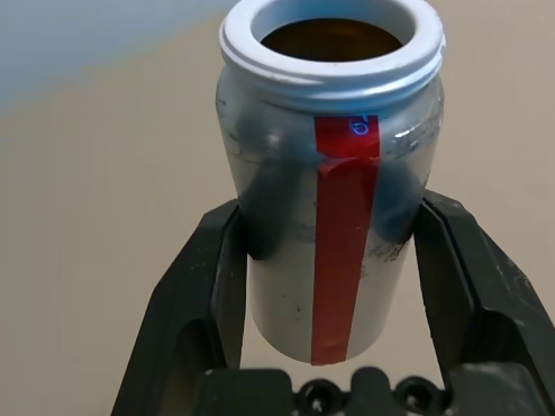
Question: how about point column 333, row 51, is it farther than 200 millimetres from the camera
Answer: Nope.

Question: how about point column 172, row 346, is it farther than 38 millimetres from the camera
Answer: Yep.

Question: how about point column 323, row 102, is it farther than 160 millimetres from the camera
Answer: Nope.

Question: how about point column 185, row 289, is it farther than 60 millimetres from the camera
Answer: Yep.

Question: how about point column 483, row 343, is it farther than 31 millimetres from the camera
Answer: Yep.

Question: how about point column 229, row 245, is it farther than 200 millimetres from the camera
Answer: Nope.

